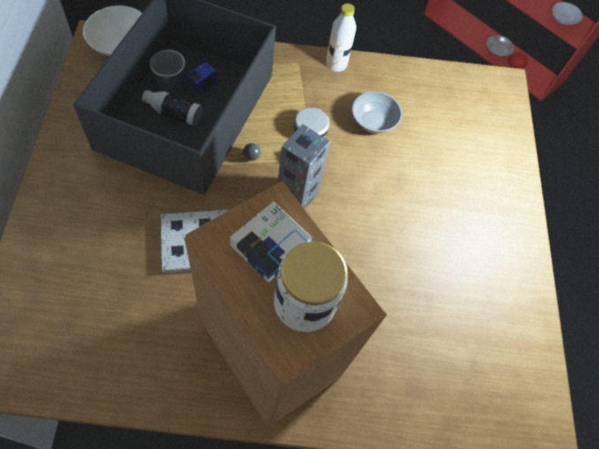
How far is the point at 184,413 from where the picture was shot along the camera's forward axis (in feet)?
3.515

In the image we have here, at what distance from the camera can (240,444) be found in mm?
1842

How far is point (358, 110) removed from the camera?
4.689 ft

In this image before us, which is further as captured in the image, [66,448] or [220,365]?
[66,448]

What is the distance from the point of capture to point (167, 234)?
4.008ft

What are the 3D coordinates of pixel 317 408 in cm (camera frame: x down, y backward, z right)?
(36.0, -110.1, 3.5)

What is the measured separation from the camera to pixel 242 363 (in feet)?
3.063

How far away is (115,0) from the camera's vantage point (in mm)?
2397

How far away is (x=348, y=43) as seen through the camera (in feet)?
4.651

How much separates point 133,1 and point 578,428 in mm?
2393

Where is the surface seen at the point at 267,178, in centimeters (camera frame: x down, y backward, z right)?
(-10.9, -133.0, -7.6)

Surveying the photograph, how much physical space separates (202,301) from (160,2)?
31.58 inches

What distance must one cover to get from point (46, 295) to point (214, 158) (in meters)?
0.462

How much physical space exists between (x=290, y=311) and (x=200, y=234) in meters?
0.194

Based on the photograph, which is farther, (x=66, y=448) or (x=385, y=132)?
(x=66, y=448)

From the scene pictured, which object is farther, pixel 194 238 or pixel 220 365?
pixel 220 365

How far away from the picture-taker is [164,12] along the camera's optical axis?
4.595 feet
